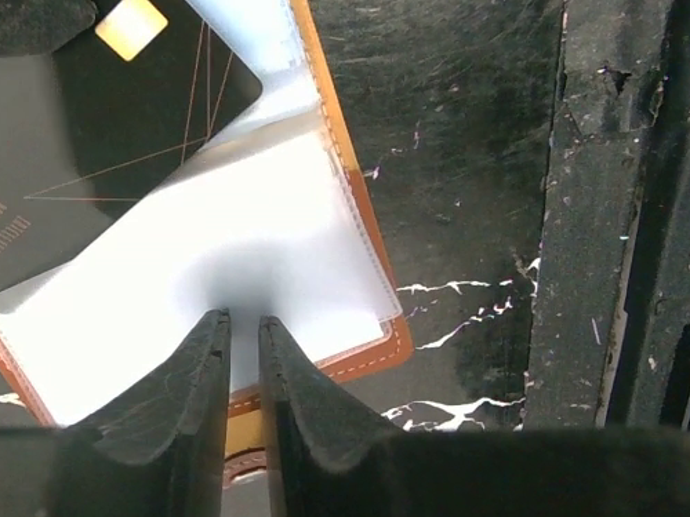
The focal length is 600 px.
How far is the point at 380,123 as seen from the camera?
0.456 ft

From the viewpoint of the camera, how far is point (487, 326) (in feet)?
0.56

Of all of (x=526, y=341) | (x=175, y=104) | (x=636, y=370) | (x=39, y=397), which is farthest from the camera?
(x=636, y=370)

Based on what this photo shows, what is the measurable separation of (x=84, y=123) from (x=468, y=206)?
3.64 inches

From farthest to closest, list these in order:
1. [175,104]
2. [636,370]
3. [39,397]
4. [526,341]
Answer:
[636,370] > [526,341] > [39,397] > [175,104]

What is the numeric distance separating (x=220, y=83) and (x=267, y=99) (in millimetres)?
12

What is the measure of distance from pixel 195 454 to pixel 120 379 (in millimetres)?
93

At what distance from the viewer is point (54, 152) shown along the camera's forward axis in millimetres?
121

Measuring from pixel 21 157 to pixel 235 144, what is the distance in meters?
0.05

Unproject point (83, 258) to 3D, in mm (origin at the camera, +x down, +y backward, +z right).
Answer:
(0, -138, -64)

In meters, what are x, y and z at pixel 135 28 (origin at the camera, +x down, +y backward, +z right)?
(-0.046, -0.114, -0.042)

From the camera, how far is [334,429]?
0.254 ft

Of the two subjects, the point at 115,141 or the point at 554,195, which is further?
the point at 554,195

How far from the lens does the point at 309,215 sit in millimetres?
145

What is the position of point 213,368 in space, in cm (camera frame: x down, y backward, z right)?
(2.0, -10.4, -2.3)

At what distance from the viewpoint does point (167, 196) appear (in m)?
0.14

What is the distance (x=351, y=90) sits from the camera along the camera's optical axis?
134 mm

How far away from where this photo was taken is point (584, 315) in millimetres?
194

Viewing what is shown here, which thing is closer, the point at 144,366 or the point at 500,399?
the point at 144,366

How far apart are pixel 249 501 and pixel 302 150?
0.12 m

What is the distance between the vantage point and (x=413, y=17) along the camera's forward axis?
130 mm

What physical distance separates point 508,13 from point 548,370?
117mm

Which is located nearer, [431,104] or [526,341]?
[431,104]
